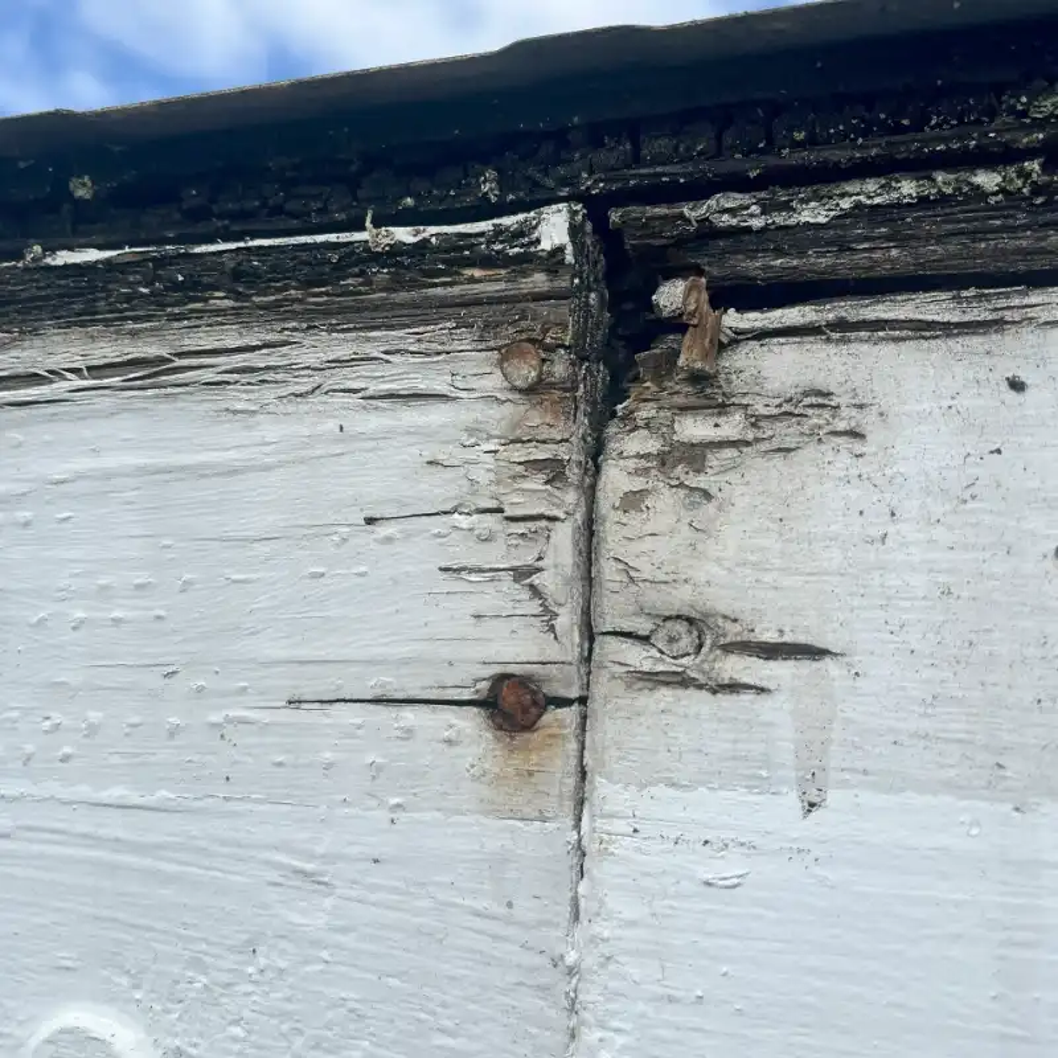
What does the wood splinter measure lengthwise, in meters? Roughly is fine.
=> 0.02 m
